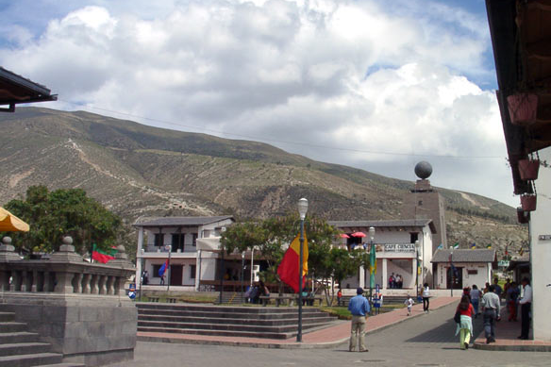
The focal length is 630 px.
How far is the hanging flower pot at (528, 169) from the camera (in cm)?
858.6
